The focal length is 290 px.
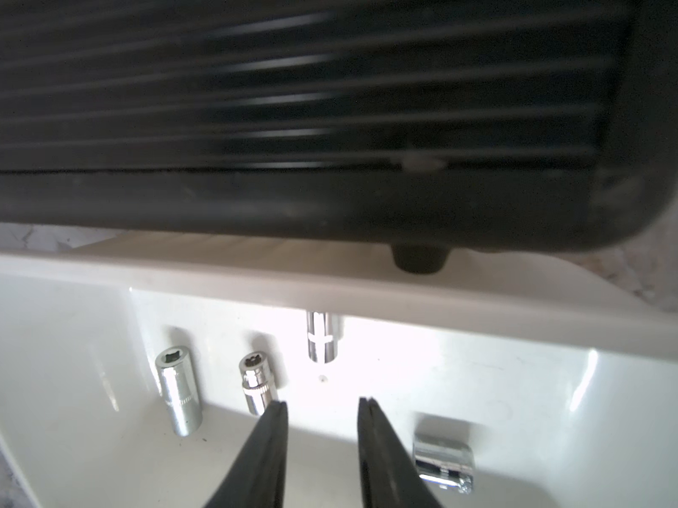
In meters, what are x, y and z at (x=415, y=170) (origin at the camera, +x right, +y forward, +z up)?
(0.012, 0.045, 0.012)

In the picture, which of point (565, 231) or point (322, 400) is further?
point (322, 400)

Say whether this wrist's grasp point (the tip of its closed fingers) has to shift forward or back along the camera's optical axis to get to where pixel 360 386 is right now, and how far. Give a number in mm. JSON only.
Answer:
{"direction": "forward", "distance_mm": 44}

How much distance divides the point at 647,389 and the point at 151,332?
21.4cm

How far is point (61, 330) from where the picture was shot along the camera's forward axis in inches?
4.74

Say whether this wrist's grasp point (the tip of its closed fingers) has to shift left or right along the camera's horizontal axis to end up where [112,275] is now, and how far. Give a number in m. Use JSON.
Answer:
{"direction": "left", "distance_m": 0.048}

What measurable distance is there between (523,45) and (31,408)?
19.3cm

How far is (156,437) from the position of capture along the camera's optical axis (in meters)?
0.169

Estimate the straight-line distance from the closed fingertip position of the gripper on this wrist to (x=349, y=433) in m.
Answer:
0.069

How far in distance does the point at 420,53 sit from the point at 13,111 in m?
0.086

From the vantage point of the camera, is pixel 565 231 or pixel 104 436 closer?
pixel 565 231

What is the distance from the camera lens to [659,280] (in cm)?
9.9

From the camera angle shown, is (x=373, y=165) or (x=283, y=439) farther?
(x=283, y=439)

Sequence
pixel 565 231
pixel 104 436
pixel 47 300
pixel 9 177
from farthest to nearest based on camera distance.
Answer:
pixel 104 436, pixel 47 300, pixel 9 177, pixel 565 231

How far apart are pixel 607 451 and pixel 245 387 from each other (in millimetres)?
150

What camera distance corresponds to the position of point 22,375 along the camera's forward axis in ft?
0.361

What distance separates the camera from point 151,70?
0.050 meters

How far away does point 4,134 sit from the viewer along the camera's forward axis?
0.062 m

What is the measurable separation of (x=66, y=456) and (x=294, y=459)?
0.370 ft

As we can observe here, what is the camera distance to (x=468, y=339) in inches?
4.68

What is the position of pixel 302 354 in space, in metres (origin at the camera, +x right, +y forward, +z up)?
(-0.019, 0.141, -0.046)

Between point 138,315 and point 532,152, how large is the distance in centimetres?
18.3

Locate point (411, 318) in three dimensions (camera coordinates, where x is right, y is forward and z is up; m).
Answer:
(0.013, 0.051, -0.011)

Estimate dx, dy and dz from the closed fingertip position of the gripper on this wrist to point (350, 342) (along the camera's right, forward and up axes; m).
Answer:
(0.010, 0.036, 0.012)

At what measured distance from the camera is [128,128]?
54 mm

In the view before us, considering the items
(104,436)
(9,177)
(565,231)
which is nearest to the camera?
(565,231)

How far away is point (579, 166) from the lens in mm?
41
